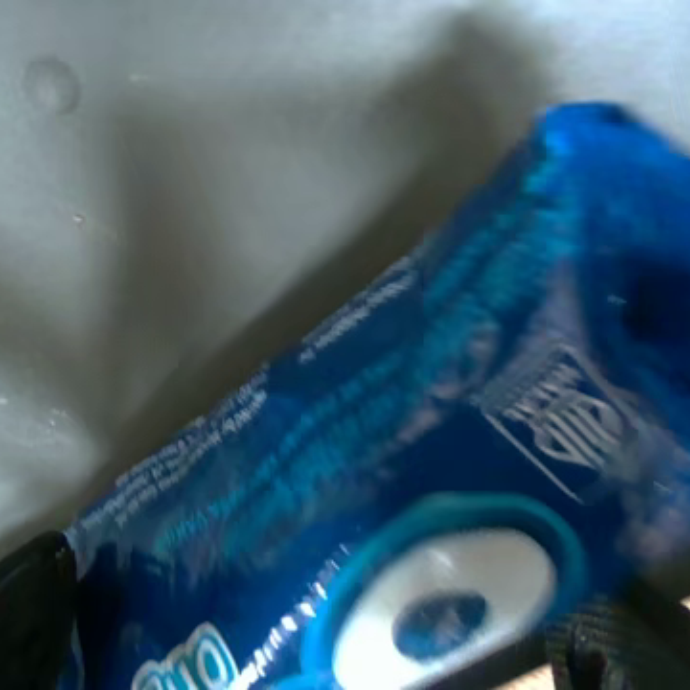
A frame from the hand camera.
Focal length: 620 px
Gripper-frame vertical error to the blue Oreo pack? [centimetres] Number only. Use signs: + is up.
=> +3.0
Operator question: is the blue Oreo pack on the right of the gripper? Write 1 for yes and 0 for no.
=> 1
